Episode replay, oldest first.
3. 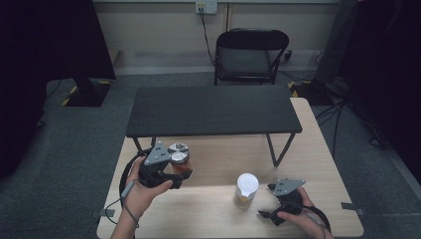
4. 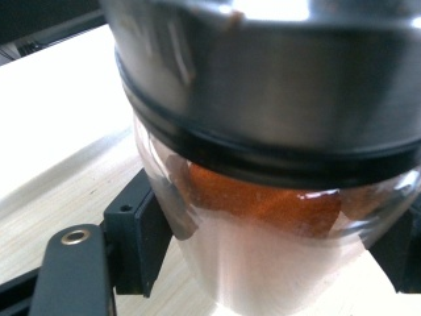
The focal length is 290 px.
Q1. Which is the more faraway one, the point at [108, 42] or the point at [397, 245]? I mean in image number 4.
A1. point at [108, 42]

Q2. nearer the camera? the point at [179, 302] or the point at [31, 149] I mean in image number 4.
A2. point at [179, 302]

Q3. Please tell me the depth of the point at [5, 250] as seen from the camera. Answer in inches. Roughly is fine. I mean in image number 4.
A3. 10

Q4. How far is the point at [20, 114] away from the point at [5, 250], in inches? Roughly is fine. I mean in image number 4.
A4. 7

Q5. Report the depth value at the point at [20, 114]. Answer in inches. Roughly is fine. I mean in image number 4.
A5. 14

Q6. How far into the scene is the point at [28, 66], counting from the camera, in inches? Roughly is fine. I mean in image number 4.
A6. 17

